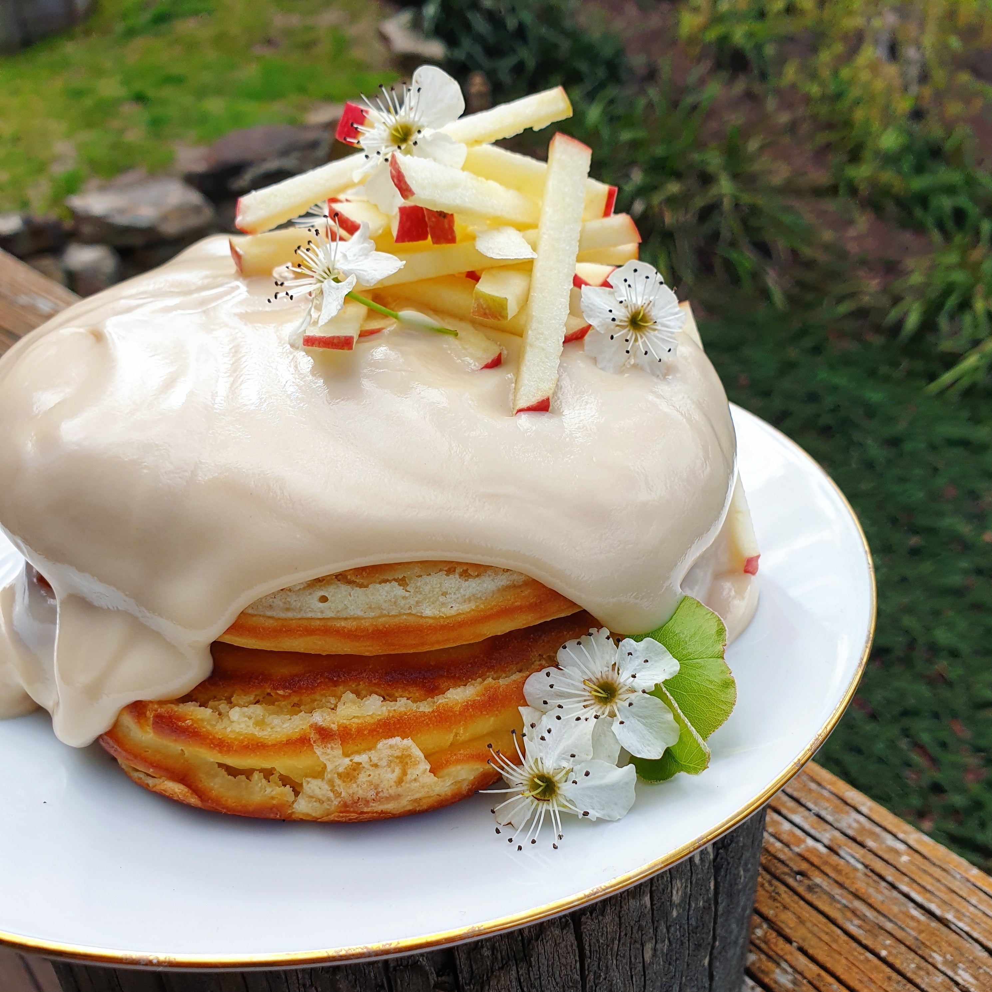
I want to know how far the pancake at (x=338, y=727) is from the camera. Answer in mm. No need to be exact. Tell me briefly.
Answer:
Estimated at 305 mm.
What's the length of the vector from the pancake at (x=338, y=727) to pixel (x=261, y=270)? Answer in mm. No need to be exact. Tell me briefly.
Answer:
Around 107 mm.
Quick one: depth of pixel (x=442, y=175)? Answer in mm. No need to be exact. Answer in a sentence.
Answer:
The depth is 319 mm.
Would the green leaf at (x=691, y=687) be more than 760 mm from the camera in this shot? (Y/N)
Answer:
N
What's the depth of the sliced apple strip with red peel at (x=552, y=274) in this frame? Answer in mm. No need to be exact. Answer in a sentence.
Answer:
The camera is 321 mm from the sliced apple strip with red peel at (x=552, y=274).
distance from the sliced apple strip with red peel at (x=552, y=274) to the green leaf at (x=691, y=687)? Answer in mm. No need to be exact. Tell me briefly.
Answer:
Best guess: 89 mm.
